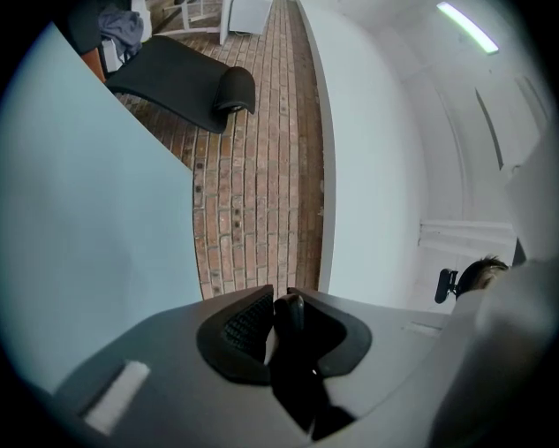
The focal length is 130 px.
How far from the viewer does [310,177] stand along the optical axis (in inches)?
28.42

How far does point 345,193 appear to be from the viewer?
637 mm

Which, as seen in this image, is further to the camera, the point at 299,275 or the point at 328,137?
the point at 299,275

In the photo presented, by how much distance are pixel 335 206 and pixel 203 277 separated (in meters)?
0.751

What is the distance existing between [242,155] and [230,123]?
0.611 feet

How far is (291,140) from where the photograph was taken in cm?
66.4

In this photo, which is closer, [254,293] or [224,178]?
[254,293]

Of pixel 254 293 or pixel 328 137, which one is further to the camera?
pixel 328 137

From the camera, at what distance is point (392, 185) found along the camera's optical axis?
77.0cm

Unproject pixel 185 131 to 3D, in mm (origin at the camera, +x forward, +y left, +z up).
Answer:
(482, 455, 448)

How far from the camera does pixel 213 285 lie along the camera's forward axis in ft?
2.001

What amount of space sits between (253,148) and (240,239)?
46.3 centimetres

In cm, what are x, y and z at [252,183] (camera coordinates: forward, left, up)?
(62.3, 13.3, 19.8)

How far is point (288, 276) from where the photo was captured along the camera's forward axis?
2.442 feet

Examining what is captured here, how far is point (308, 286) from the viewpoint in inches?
31.56

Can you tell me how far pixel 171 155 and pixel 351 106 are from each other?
98.9cm

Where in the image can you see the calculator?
[292, 353]

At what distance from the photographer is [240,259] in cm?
64.4
